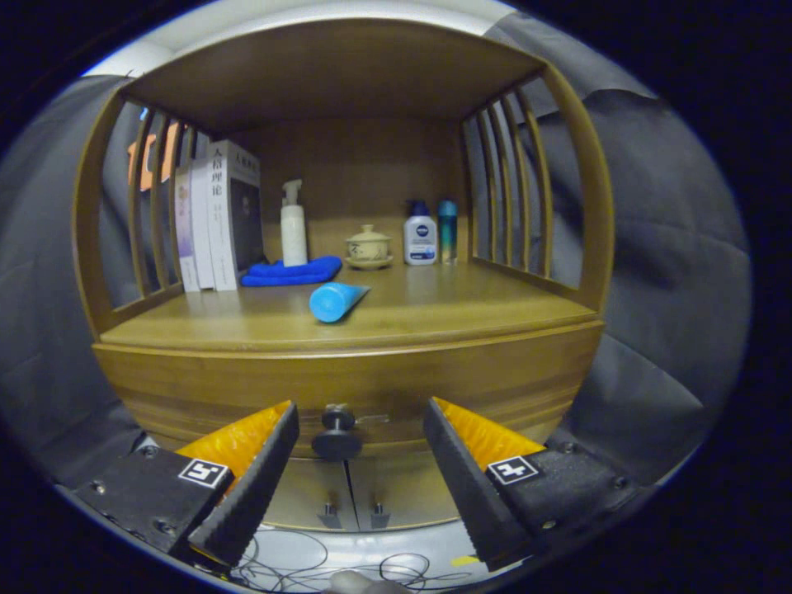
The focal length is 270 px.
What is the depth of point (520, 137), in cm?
24.6
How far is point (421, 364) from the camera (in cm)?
17.9
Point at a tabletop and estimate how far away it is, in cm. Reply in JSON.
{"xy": [453, 309], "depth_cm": 23.2}
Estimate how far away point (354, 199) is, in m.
0.467
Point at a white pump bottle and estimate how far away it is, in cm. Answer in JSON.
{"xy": [294, 223], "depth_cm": 43.4}
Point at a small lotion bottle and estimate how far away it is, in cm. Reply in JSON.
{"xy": [420, 235], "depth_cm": 46.1}
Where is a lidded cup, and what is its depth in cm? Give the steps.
Position in the image: (368, 246)
Opposite edges: (347, 247), (390, 247)
Size in pixels = 390 - 347 = 43 px
True size ~ 7.2 cm
Depth = focal length * true size / size in pixels = 270 * 7.2 / 43 = 45.2 cm
